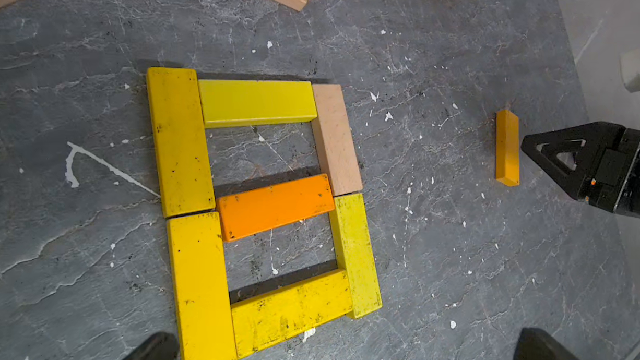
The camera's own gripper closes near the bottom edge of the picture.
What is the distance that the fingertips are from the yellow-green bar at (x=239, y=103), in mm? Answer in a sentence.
Distance from the claw tips to the yellow-green bar at (x=239, y=103) is estimated at 195 millimeters.
